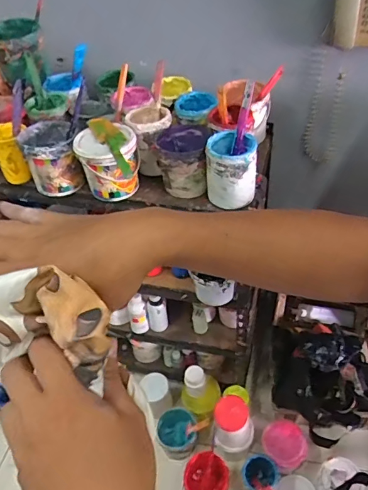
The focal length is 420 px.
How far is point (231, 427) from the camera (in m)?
1.20
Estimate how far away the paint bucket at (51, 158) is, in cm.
96.3
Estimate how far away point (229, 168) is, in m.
0.85
